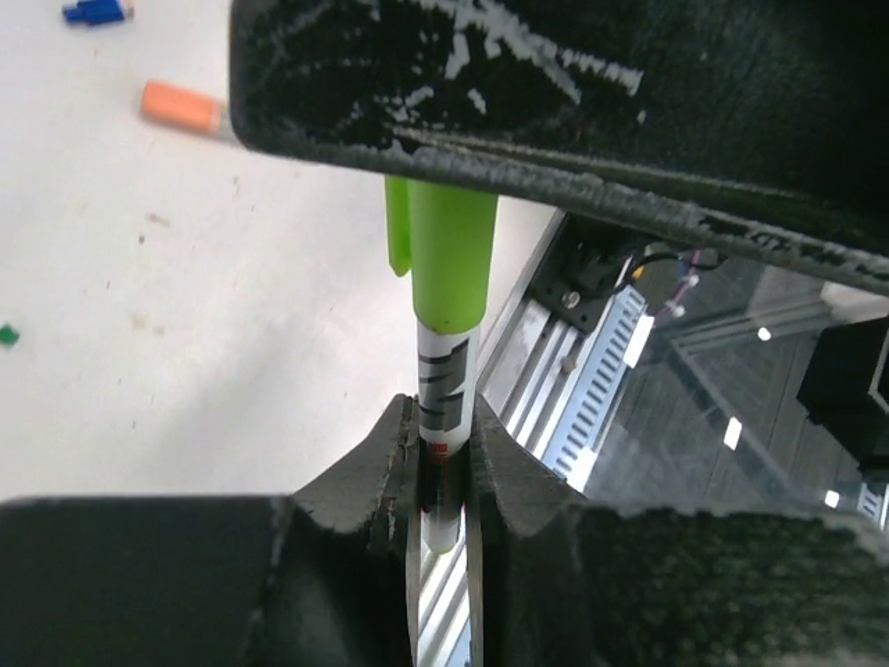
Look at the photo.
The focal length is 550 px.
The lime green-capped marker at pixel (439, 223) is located 3.5 in from the end effector's fingertips.
